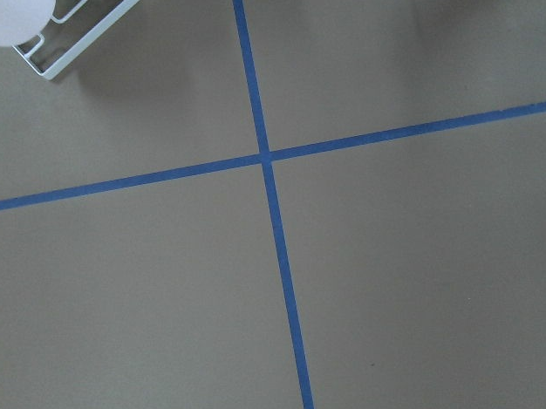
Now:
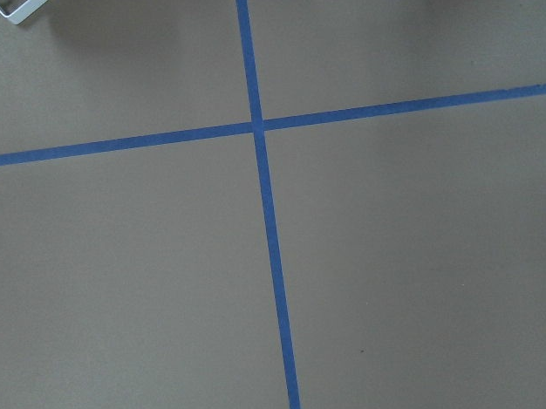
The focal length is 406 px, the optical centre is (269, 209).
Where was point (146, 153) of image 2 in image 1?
[166, 186]
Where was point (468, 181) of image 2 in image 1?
[469, 199]
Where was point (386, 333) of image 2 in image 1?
[396, 348]
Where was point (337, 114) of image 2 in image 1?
[338, 143]
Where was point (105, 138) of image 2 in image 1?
[129, 175]
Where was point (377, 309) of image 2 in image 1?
[386, 324]
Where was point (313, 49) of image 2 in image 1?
[313, 84]
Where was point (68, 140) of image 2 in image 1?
[97, 179]
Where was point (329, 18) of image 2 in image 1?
[327, 55]
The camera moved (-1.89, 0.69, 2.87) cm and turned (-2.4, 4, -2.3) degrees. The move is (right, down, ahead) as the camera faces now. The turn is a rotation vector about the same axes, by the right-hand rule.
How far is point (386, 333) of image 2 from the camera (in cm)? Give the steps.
Same point in image 1: (396, 348)
Lens distortion: small
Corrected for the turn = (396, 348) rotated by (2.4, -4, 2.3) degrees = (359, 331)
Shift in x = 359 - 386 = -27 px
Pixels from centre = 359 - 269 = 90 px
Depth = (focal length * move right - pixels from centre * move ahead) / shift = (406 * (-1.89) - 90 * 2.87) / (-27) = (-767.34 - 258.3) / (-27) = -1025.64 / (-27) = 38.0 cm
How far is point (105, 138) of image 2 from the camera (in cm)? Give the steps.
Same point in image 1: (129, 175)
Lens distortion: small
Corrected for the turn = (129, 175) rotated by (2.4, -4, 2.3) degrees = (98, 150)
Shift in y = 150 - 138 = 12 px
Pixels from centre = 150 - 209 = -59 px
Depth = (focal length * move down - pixels from centre * move ahead) / shift = (406 * 0.69 - (-59) * 2.87) / 12 = (280.14 - (-169.33)) / 12 = 449.47 / 12 = 37.5 cm
